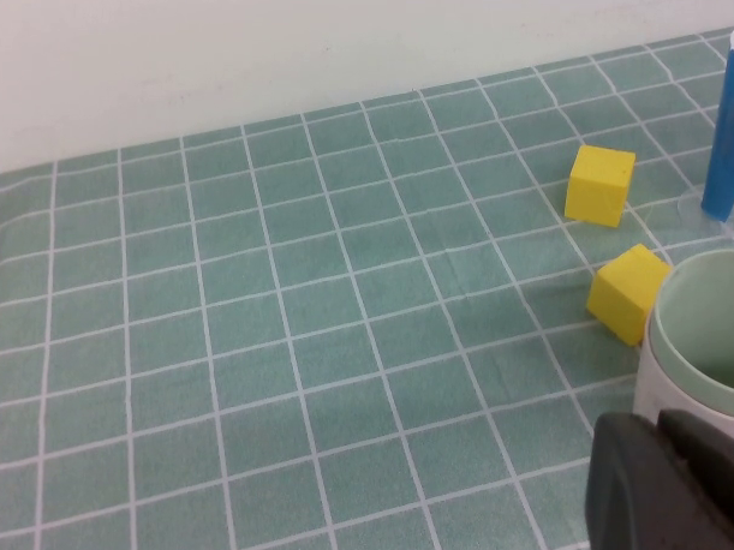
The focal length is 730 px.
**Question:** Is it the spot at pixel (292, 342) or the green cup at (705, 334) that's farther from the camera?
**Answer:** the spot at pixel (292, 342)

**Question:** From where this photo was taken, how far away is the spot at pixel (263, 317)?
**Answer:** 0.469m

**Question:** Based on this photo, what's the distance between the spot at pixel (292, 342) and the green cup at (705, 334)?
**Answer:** 0.232m

